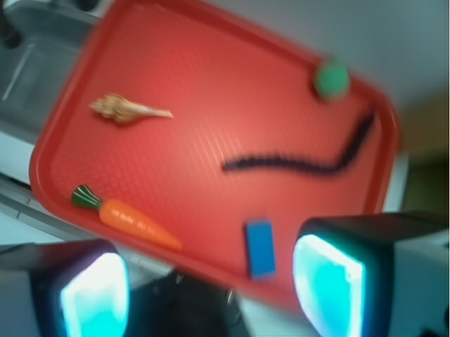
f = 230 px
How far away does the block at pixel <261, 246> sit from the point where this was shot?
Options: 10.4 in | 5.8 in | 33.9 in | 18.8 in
10.4 in
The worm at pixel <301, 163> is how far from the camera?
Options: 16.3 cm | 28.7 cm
28.7 cm
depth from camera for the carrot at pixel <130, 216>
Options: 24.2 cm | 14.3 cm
24.2 cm
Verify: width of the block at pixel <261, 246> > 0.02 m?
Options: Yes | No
Yes
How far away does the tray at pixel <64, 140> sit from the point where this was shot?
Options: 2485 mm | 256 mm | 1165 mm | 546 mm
256 mm
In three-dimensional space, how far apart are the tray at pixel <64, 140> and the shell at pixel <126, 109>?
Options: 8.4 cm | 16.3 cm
8.4 cm
